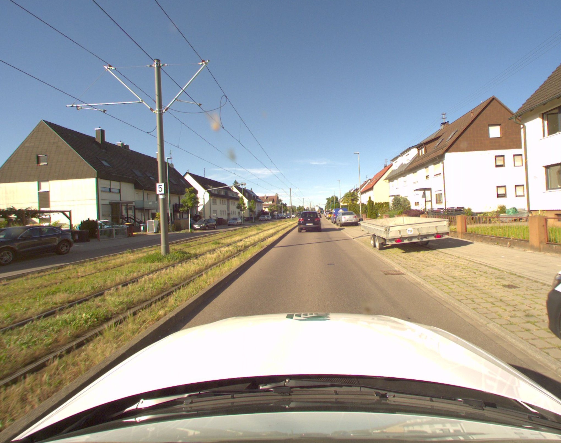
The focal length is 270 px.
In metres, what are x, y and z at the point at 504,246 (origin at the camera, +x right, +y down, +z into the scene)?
(7.07, 0.80, 7.81)

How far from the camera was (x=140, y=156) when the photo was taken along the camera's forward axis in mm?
45352

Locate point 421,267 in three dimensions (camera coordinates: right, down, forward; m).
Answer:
(3.66, 1.18, 6.62)

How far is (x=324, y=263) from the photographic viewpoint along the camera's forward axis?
7940 millimetres

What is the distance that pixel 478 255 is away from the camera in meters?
7.12

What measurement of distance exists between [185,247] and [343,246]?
7373 mm

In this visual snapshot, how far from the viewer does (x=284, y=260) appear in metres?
8.78

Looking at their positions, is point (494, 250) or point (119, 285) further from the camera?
point (494, 250)

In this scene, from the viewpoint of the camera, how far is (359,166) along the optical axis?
107ft

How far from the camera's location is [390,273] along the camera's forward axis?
21.1ft

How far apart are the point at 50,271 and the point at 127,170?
102 feet

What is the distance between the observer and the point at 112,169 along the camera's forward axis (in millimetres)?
33551

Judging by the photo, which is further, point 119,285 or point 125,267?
point 125,267

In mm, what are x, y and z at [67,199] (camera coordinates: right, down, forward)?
(-22286, -2289, 30459)

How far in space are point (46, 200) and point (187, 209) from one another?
577 inches

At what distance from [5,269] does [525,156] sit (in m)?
24.7

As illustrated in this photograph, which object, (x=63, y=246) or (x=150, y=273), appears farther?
(x=63, y=246)

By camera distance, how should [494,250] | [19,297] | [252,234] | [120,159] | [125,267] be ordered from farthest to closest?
[120,159] → [252,234] → [125,267] → [494,250] → [19,297]

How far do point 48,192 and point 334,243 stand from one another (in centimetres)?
3248

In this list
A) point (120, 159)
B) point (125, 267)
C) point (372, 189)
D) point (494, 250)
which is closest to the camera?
point (494, 250)

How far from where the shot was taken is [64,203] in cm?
3056

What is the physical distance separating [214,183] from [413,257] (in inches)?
2733

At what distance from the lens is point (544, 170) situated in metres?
12.6
